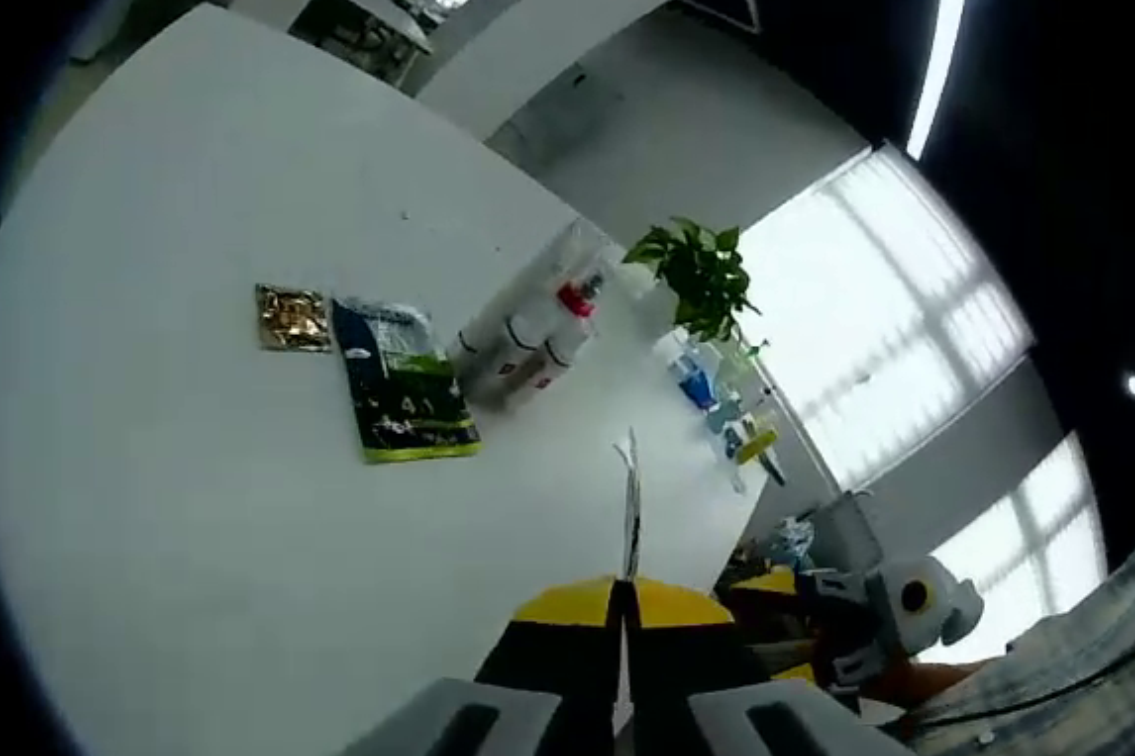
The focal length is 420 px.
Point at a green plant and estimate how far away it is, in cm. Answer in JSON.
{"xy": [694, 258], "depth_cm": 111.9}
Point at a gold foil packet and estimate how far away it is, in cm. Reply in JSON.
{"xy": [290, 317], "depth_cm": 23.5}
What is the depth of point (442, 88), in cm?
190.6
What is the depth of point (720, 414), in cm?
108.1
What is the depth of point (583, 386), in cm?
59.1
